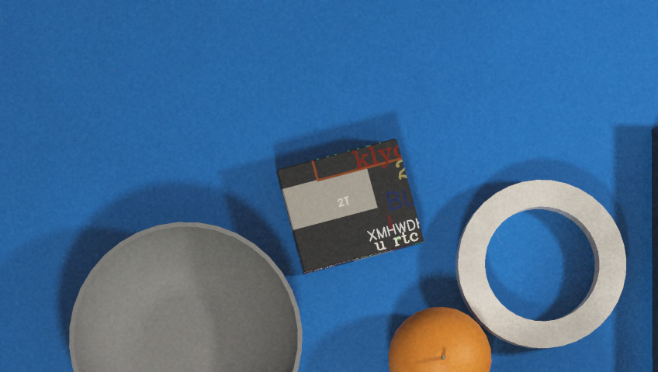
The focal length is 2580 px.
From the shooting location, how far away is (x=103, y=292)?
66.86 inches

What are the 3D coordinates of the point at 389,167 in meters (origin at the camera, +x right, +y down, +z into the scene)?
(0.040, -0.012, 1.701)

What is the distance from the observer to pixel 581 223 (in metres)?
1.711

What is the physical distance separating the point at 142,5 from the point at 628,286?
0.377 metres

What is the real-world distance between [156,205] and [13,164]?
9.9cm

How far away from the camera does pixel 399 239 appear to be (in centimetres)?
169.8

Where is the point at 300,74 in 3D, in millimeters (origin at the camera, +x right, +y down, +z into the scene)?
(-19, -75, 1735)

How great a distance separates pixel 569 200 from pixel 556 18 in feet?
0.417

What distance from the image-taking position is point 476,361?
1.667 metres

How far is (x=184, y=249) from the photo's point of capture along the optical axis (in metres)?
1.706

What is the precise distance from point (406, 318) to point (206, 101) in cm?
20.1

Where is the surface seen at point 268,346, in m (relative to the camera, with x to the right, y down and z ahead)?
(-0.040, 0.106, 1.707)

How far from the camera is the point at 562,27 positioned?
5.716 feet

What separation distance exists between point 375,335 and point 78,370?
20.1 centimetres

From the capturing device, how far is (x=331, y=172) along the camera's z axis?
5.578 ft

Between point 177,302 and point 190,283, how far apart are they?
16 mm

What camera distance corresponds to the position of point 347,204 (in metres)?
1.699

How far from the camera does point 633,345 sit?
172.6 centimetres
